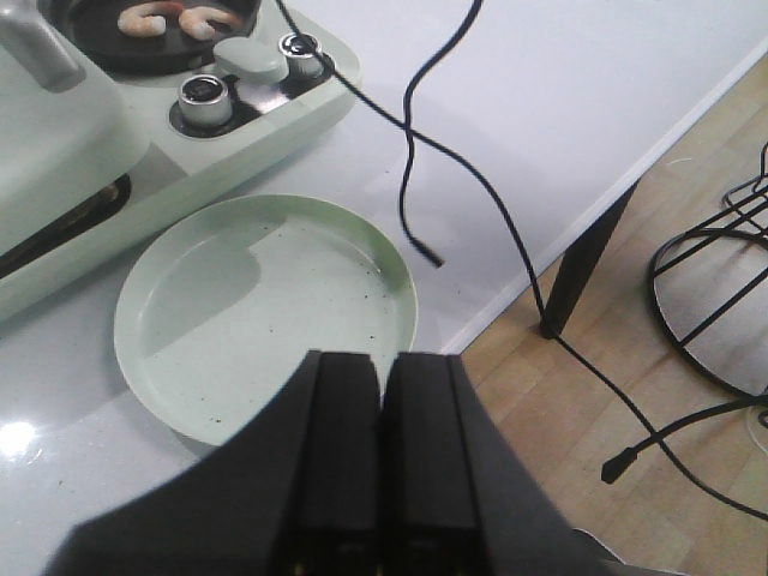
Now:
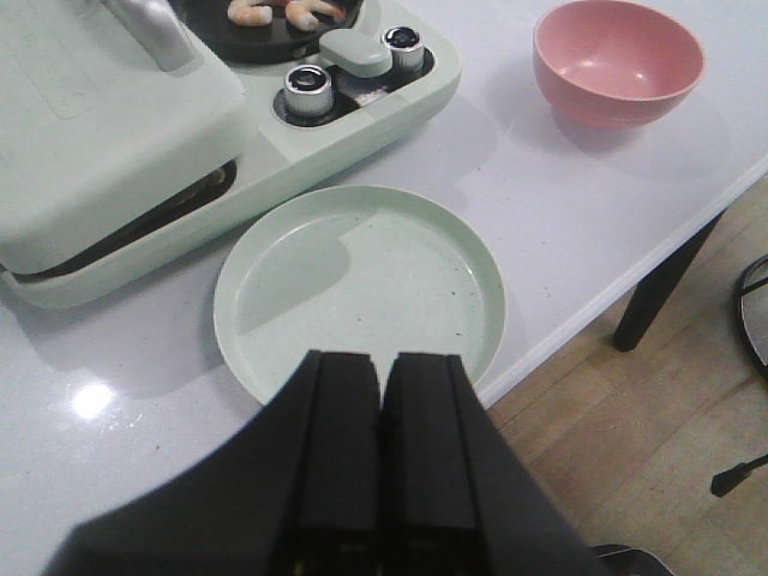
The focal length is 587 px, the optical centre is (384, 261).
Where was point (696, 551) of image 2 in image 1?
[629, 524]
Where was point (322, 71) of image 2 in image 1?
[218, 80]
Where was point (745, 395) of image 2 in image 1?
[664, 371]
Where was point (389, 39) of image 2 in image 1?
[286, 46]
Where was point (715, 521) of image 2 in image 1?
[644, 494]
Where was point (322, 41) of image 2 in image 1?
[216, 50]
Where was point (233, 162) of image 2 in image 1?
[127, 177]
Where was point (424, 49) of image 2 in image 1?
[323, 55]
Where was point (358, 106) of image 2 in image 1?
[258, 114]
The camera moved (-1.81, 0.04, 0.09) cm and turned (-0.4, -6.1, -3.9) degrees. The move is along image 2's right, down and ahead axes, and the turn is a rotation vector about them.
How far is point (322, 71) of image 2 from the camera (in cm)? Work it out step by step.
Same point in image 1: (218, 80)
Lens distortion: small
With the camera's turn undone = (218, 80) rotated by (0.4, 6.1, 3.9) degrees = (296, 71)
Disparity in x = 296 - 322 = -26 px
Pixels from centre = 296 - 384 = -88 px
Depth = (focal length * move right - pixels from centre * move ahead) / disparity = (587 * (-1.81) - (-88) * 0.09) / (-26) = (-1062.47 - (-7.92)) / (-26) = -1054.55 / (-26) = 40.6 cm
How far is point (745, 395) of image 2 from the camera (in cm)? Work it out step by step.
Same point in image 1: (664, 371)
Lens distortion: small
With the camera's turn undone = (664, 371) rotated by (0.4, 6.1, 3.9) degrees = (736, 395)
Disparity in x = 736 - 745 = -9 px, too small to triangulate
Estimated depth ~ 122.3 cm
